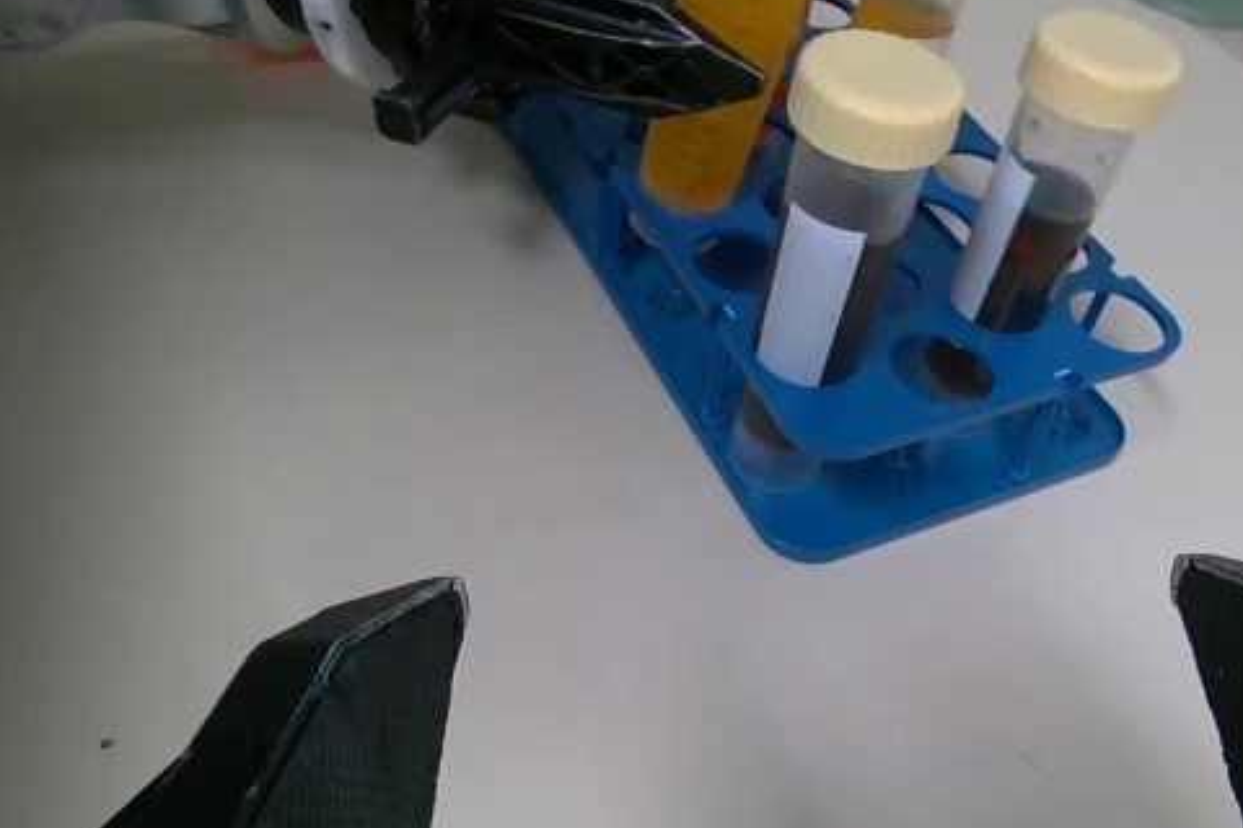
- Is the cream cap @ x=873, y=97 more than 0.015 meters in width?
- yes
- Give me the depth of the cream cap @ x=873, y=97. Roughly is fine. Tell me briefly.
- Depth: 0.19 meters.
